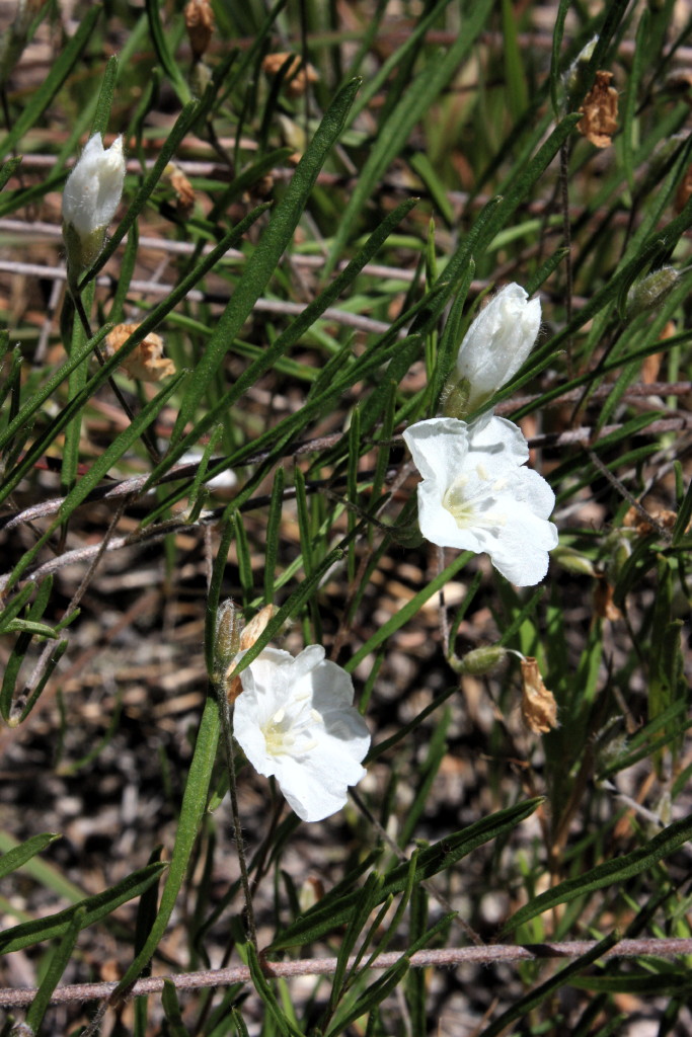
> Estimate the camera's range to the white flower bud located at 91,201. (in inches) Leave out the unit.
7.2
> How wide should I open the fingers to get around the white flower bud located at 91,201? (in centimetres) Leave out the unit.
0.7
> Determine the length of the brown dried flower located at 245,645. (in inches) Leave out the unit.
0.5
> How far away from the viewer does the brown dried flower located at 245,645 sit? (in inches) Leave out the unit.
7.3
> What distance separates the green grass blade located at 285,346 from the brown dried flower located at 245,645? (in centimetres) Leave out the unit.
4.0
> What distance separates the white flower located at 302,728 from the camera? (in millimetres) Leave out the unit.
197
